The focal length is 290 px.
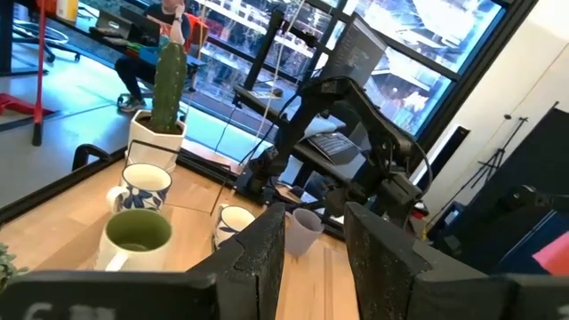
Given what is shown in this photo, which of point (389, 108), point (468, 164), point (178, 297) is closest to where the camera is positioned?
point (178, 297)

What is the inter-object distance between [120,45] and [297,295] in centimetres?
199.8

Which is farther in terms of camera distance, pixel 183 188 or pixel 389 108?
pixel 389 108

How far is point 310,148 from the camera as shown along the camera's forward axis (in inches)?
53.27

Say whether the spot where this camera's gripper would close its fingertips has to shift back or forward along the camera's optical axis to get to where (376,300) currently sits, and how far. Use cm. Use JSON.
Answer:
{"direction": "back", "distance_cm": 3.4}

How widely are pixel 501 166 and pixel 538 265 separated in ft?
3.137

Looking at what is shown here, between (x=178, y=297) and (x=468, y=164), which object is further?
(x=468, y=164)

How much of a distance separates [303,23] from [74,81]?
8.035 feet

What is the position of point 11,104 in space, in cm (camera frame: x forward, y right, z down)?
(210.7, -204.0, -43.3)

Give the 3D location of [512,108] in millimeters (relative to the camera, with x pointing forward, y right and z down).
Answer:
(2714, 2150, -516)

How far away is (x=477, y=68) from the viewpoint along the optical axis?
67.6 cm

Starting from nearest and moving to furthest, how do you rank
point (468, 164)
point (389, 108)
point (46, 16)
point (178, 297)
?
point (178, 297) → point (46, 16) → point (468, 164) → point (389, 108)

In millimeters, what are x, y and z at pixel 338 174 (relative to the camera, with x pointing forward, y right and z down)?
(1253, 222, 51)

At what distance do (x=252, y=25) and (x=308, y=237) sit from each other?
121.18 inches

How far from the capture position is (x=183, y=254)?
56.3cm

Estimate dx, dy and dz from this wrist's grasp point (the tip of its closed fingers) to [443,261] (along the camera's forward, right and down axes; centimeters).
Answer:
(-4.7, 2.4, 0.3)

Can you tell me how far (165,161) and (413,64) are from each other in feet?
10.790

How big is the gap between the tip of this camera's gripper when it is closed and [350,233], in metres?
0.018

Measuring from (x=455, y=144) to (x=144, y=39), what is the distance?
2943 mm

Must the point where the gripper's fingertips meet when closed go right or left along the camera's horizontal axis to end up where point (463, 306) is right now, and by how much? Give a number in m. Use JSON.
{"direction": "right", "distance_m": 0.017}

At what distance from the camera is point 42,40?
1854 mm

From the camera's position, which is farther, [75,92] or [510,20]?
[75,92]

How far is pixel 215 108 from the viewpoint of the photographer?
3.507 meters

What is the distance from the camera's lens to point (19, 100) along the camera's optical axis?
2.170m

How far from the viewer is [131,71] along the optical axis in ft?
8.499

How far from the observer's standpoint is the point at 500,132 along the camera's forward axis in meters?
2.803

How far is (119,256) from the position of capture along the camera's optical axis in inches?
15.27
